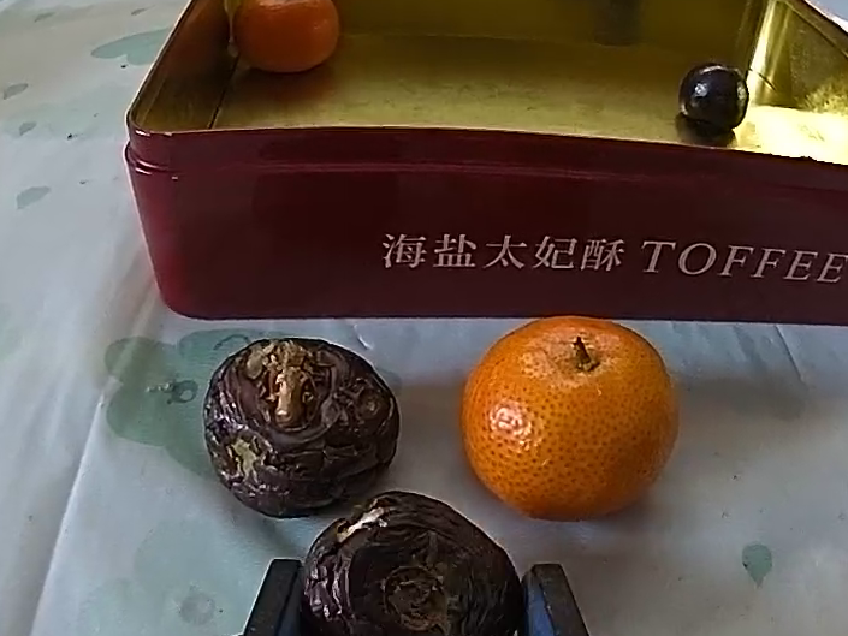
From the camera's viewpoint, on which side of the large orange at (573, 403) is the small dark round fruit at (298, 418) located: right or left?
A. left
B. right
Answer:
A. left
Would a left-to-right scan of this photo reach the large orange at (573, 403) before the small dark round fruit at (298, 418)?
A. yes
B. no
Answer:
B. no
